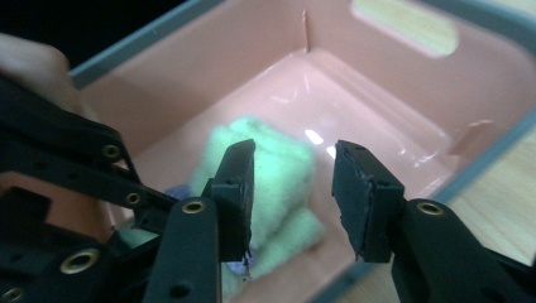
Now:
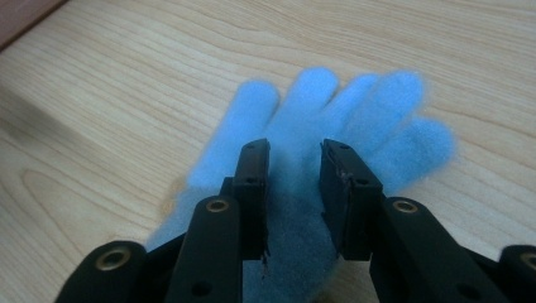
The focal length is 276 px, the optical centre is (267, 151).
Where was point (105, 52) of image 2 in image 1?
out of view
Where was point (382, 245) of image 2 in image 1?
on the gripper
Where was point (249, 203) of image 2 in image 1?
on the gripper
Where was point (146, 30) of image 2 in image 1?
out of view
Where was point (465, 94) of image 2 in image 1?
out of view
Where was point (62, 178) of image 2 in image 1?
out of view
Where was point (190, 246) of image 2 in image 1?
on the gripper
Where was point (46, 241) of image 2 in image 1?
out of view
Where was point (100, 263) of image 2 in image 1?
on the gripper
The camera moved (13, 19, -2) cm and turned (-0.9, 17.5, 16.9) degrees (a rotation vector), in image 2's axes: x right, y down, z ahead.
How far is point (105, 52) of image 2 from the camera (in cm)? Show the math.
In image 1: out of view, so can't triangulate
Estimated depth ≈ 16.1 cm
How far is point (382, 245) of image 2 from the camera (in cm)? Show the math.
In image 1: it moves with the camera, so can't triangulate
Estimated depth ≈ 6.5 cm
